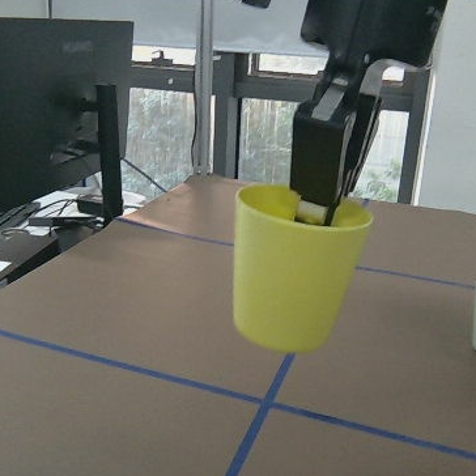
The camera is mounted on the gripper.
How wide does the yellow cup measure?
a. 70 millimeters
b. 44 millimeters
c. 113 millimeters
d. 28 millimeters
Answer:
a
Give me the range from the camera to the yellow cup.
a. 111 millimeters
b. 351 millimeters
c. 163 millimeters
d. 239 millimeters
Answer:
b
